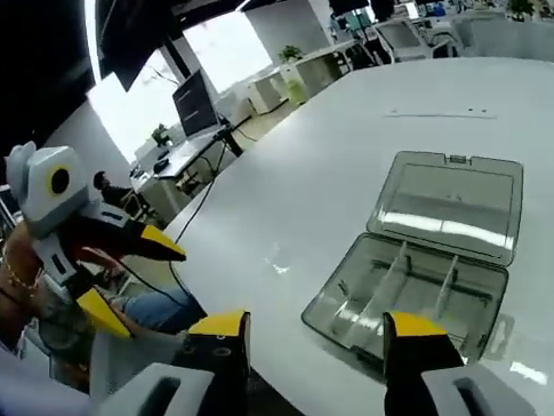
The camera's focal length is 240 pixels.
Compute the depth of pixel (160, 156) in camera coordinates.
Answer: Around 2402 millimetres.
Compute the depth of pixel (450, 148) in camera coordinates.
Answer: Around 330 millimetres.
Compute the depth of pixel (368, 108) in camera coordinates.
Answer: Around 619 millimetres.
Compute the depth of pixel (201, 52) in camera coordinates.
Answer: Around 3948 millimetres.
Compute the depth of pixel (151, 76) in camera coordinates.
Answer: Around 3419 millimetres.
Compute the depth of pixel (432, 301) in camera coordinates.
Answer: Around 190 millimetres.
